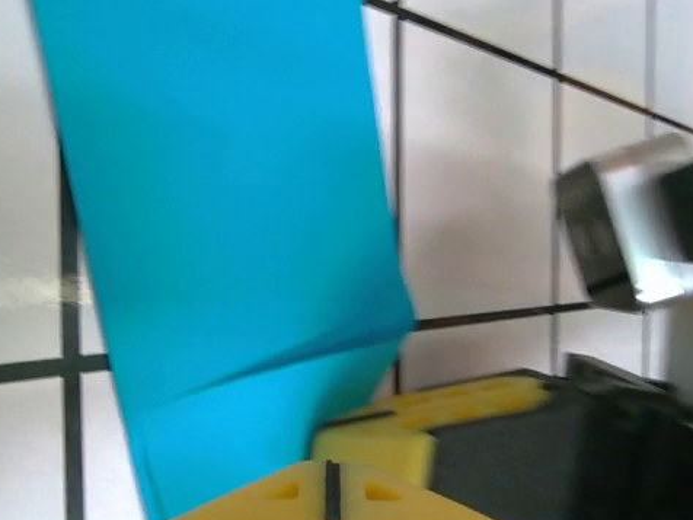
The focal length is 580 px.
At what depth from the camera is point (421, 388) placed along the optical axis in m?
0.193

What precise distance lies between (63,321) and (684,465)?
0.141 meters

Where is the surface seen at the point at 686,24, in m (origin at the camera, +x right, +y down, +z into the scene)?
(0.204, -0.142, 0.357)

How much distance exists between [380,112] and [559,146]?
11.0 centimetres

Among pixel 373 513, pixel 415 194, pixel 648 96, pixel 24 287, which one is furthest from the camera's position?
pixel 648 96

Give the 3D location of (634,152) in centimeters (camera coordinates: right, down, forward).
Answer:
(7.0, -2.6, 14.4)

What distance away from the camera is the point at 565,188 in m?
0.168

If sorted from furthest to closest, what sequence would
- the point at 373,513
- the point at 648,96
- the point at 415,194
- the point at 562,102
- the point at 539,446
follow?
the point at 648,96
the point at 562,102
the point at 415,194
the point at 539,446
the point at 373,513

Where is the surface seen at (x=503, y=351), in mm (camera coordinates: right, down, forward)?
(61, 36, 226)

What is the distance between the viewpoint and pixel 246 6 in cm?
14.7

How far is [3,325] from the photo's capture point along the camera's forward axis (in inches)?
4.29

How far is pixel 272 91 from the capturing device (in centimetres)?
15.2

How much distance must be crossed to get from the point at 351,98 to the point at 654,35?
0.239 metres

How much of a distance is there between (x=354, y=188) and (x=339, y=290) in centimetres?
3.1

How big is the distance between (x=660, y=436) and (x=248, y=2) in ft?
0.474

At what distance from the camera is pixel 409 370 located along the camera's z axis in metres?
0.189

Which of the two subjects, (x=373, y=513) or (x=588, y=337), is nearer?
(x=373, y=513)

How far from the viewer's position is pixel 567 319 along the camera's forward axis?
0.851 ft

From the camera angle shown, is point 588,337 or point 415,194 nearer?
point 415,194

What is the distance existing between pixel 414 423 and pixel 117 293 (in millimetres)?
78

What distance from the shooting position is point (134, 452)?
12.6 cm

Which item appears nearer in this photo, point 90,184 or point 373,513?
point 373,513

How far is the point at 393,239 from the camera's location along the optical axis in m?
0.183
